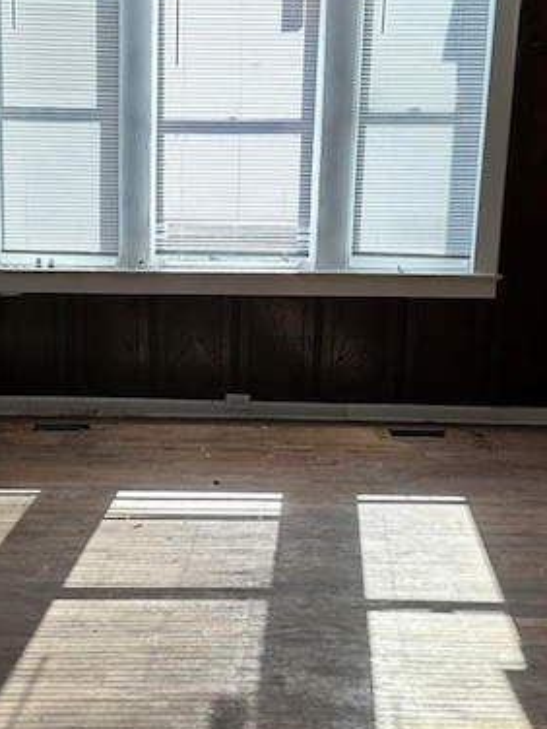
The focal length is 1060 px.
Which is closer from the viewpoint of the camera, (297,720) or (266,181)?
(297,720)

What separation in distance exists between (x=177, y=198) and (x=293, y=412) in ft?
4.11

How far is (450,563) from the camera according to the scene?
12.6 feet

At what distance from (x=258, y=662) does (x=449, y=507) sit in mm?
1515

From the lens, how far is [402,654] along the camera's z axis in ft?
10.4

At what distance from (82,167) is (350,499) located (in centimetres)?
210

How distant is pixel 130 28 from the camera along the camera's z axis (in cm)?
500

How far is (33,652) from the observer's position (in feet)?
10.0

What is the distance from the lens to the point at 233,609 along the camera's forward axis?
339 centimetres

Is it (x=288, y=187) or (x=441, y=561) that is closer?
(x=441, y=561)

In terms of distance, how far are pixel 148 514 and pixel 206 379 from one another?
1437 mm

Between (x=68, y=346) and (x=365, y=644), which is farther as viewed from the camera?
(x=68, y=346)

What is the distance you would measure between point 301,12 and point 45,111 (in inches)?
52.1

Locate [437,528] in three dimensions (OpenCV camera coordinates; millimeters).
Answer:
(619, 625, 4138)

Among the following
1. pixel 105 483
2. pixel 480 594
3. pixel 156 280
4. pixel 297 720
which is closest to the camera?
pixel 297 720

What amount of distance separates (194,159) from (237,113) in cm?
31

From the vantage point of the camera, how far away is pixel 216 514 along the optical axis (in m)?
4.17

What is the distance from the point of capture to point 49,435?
507cm

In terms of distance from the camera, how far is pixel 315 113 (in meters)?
5.17

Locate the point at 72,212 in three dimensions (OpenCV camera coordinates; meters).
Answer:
(-1.00, -0.76, 5.18)

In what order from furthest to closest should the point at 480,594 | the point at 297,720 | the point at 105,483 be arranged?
the point at 105,483, the point at 480,594, the point at 297,720

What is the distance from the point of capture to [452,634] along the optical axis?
130 inches

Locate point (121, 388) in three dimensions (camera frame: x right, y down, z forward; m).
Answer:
(-0.79, 0.12, 5.43)
